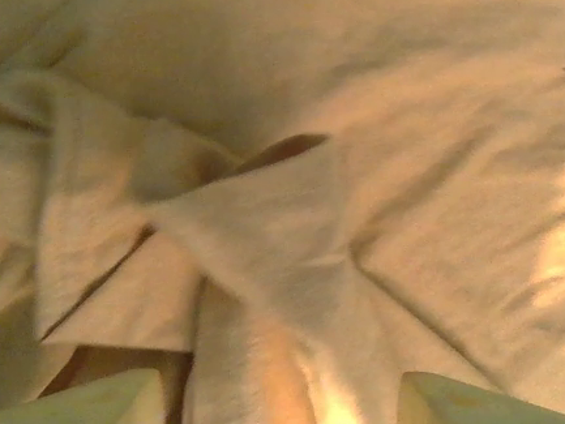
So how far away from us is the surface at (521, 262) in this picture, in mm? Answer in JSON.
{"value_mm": 224}
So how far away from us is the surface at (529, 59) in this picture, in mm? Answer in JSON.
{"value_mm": 192}
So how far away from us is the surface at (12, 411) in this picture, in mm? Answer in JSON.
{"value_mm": 72}
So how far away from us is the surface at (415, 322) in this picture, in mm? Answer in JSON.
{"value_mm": 216}
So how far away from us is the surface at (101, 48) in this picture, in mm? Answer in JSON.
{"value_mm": 146}
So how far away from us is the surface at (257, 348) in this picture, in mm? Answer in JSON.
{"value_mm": 150}
